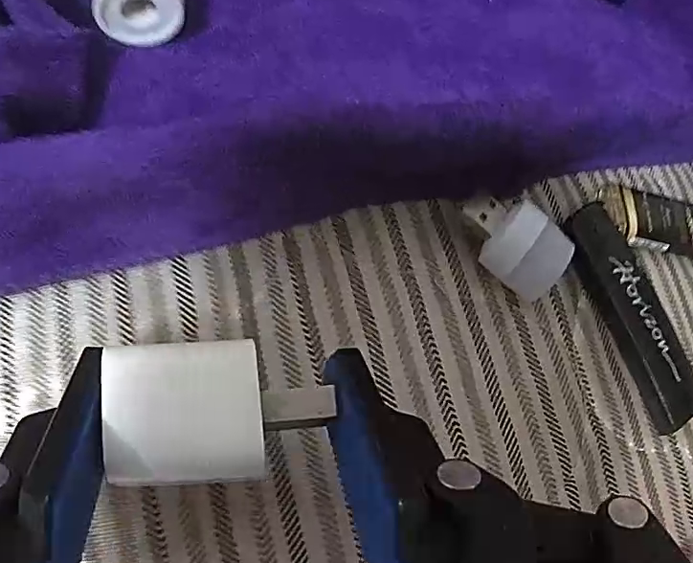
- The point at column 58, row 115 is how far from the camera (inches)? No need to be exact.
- 5 inches
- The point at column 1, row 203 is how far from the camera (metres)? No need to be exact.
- 0.11 metres
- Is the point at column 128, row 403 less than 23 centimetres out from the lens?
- yes
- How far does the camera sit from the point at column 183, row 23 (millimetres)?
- 179 millimetres
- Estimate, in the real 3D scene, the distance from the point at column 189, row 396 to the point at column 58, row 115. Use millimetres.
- 87 millimetres
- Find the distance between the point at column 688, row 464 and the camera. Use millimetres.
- 169 millimetres
